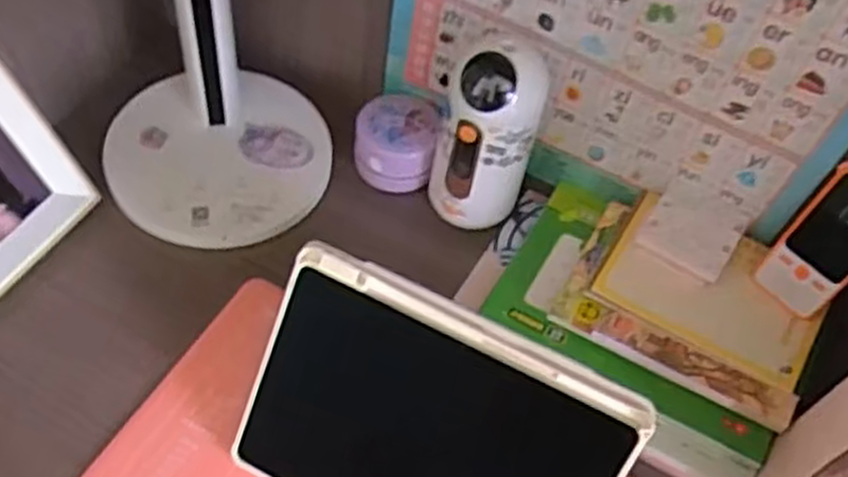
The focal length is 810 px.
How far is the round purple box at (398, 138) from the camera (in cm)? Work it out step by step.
Edge pixels: (398, 93), (398, 194)
Physical size ≈ 9.6 cm
Size in pixels = 194 − 93 = 101 px
Distance from the camera = focal length × physical size ÷ size in pixels = 810 × 9.6 ÷ 101 = 77.0 cm
